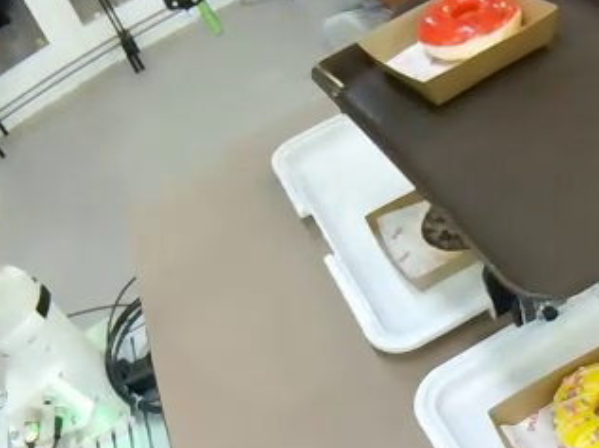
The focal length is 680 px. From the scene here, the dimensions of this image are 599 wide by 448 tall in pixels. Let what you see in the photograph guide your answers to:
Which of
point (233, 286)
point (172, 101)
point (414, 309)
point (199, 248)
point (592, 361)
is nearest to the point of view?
point (592, 361)

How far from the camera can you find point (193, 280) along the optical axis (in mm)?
906

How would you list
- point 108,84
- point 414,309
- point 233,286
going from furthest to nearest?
point 108,84 > point 233,286 > point 414,309

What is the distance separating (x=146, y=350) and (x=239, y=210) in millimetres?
266

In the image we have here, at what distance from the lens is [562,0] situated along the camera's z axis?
0.614m

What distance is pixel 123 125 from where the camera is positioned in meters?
3.495

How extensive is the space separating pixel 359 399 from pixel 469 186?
276 mm

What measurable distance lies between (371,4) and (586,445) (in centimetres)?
321.6

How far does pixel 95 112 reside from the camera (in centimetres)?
378.4

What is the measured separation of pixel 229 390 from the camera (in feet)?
2.430

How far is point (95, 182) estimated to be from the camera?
10.384ft

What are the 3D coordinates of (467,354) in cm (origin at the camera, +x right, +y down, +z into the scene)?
(15.5, 12.0, 61.5)

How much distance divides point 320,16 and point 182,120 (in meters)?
0.946

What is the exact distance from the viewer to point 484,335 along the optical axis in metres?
0.655

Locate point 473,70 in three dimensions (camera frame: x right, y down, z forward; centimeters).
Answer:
(14.1, -13.0, 55.3)

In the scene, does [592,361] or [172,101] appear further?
[172,101]

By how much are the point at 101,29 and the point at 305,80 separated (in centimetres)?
171.3

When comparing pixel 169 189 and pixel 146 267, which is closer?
pixel 146 267

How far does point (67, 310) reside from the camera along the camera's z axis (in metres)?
2.513

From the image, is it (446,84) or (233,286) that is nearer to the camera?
(446,84)

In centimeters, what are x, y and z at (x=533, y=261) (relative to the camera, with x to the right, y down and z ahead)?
(14.5, 2.2, 40.9)

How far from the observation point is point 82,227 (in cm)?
291.2

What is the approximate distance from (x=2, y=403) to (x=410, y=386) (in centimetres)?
81.0
